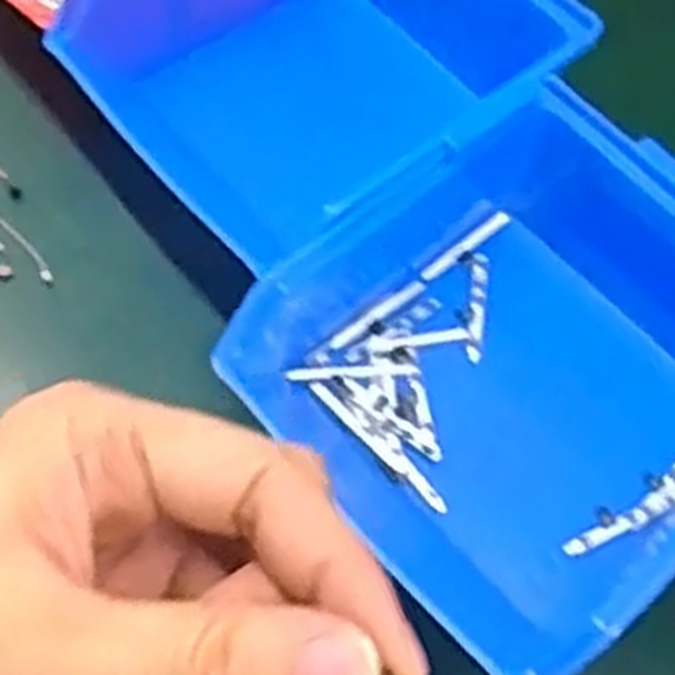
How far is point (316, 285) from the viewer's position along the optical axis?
37.0 cm

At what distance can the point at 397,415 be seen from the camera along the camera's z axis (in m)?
0.358

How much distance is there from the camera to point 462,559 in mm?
341

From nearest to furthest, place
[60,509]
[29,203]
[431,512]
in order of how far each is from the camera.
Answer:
1. [60,509]
2. [431,512]
3. [29,203]

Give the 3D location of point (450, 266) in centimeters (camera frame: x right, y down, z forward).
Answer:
(3.8, -2.4, 38.5)

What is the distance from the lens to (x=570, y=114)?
0.343 metres

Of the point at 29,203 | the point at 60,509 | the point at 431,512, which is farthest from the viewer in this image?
the point at 29,203

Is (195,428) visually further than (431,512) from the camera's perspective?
No

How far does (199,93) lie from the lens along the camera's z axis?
16.13 inches

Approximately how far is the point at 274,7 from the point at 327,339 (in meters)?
0.142

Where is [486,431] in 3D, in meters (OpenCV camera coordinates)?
(0.046, 0.028, 0.363)

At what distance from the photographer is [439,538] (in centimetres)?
34.3

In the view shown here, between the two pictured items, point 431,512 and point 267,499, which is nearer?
point 267,499

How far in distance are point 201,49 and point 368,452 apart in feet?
0.533

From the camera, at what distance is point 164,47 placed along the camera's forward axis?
0.398 meters

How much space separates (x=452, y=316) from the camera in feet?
1.240

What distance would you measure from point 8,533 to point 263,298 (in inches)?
4.59

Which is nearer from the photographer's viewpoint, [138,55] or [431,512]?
[431,512]

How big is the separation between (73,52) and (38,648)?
22.4 cm

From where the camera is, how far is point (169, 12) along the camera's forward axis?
39.5 centimetres

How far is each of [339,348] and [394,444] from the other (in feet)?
0.114

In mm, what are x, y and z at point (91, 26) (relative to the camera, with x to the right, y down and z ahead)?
(-81, -103, 367)

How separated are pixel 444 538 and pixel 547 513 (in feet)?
0.111
